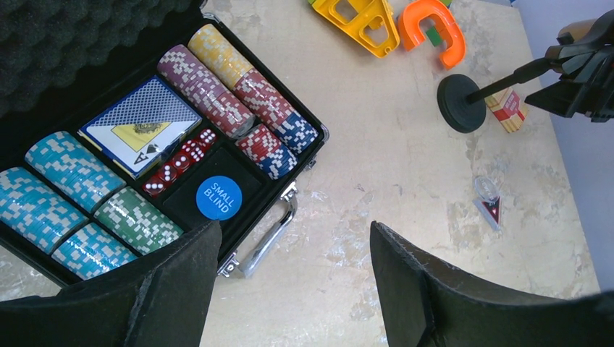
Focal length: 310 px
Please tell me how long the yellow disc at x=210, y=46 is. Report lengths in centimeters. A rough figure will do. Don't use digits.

Seven centimetres

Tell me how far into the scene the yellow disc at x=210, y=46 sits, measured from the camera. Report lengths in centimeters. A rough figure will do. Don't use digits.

Thirty-four centimetres

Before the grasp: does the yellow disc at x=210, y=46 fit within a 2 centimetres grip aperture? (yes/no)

No

